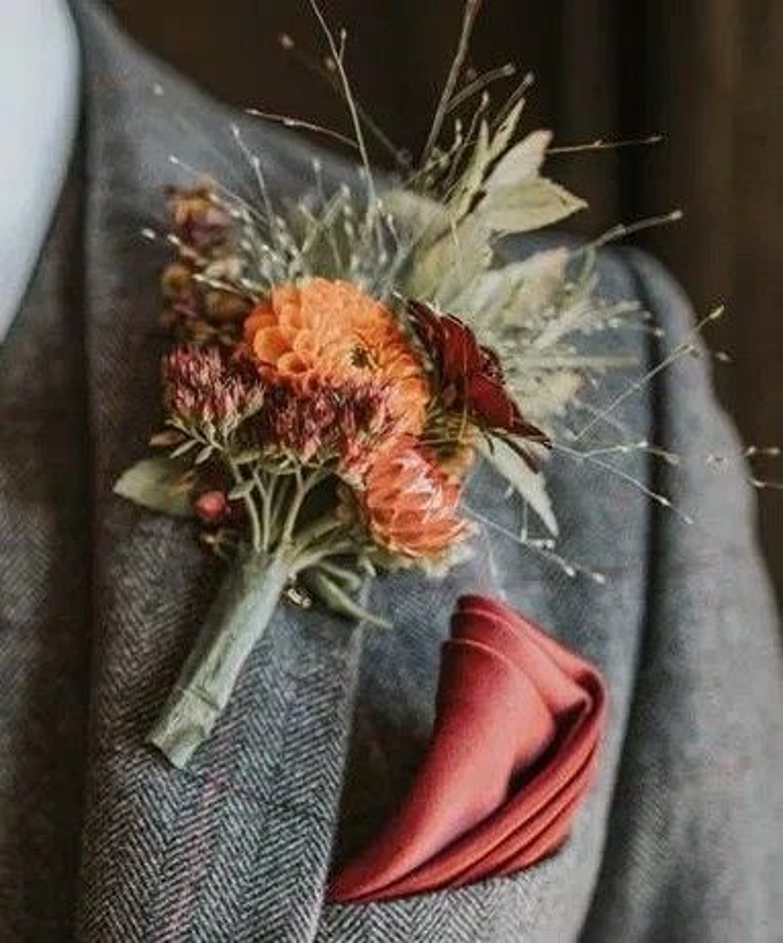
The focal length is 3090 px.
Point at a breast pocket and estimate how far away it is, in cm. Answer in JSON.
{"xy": [485, 905], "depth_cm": 96.0}
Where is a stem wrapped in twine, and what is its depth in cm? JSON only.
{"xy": [221, 653], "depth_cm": 95.7}
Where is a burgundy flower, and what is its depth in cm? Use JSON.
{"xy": [324, 420], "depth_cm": 94.2}
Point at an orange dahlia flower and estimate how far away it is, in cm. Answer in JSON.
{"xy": [338, 344], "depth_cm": 96.1}
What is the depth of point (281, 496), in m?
0.964
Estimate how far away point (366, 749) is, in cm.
98.4
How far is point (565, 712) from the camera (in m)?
0.987
